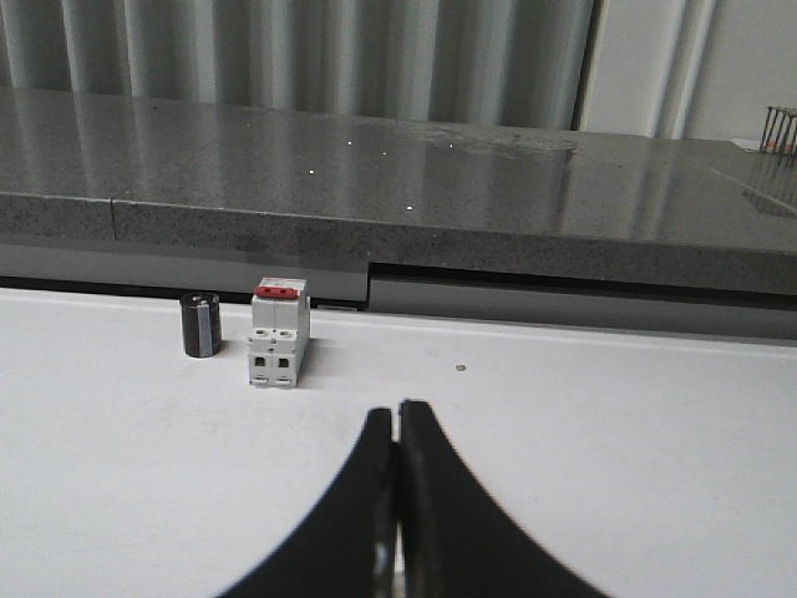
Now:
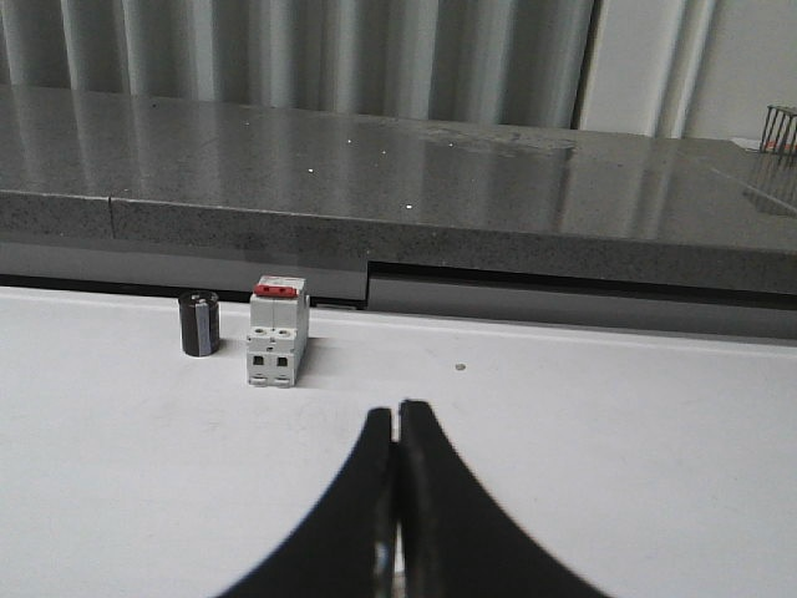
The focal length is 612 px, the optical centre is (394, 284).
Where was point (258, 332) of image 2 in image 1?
[259, 333]
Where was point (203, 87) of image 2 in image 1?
[204, 89]
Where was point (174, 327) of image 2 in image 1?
[176, 328]
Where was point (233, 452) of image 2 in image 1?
[234, 453]
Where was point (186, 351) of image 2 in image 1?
[187, 353]
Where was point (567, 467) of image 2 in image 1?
[567, 467]
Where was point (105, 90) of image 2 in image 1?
[105, 92]
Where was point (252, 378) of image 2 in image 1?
[253, 379]
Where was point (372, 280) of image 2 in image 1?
[373, 282]
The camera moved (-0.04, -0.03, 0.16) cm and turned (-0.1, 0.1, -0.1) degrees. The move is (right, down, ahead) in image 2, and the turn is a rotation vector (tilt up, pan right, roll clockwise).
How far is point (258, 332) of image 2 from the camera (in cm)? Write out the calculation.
In image 1: (259, 333)
Lens distortion: small
Corrected for the turn = (259, 333) rotated by (0.1, -0.1, 0.1) degrees = (258, 332)
Parallax in x = 258 - 258 = 0 px, too small to triangulate
Estimated depth ≈ 45.3 cm
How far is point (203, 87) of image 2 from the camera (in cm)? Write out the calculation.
In image 1: (204, 89)
Lens distortion: small
Corrected for the turn = (204, 89) rotated by (0.1, -0.1, 0.1) degrees = (203, 87)
Parallax in x = 203 - 203 = 0 px, too small to triangulate
Estimated depth ≈ 109.2 cm
